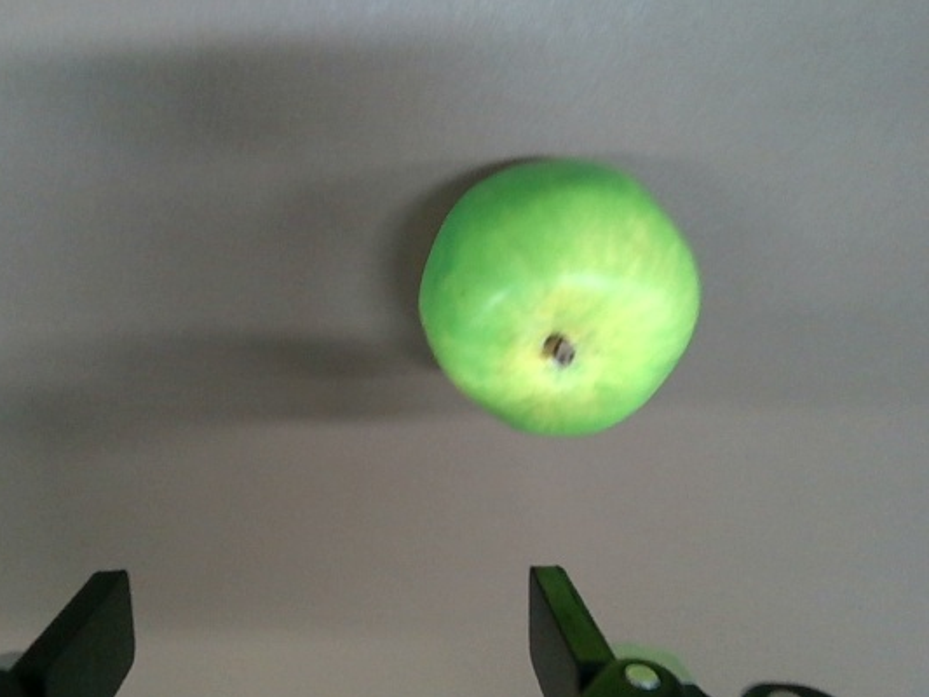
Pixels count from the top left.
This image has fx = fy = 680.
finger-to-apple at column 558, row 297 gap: 0.090 meters
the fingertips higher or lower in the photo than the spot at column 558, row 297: lower
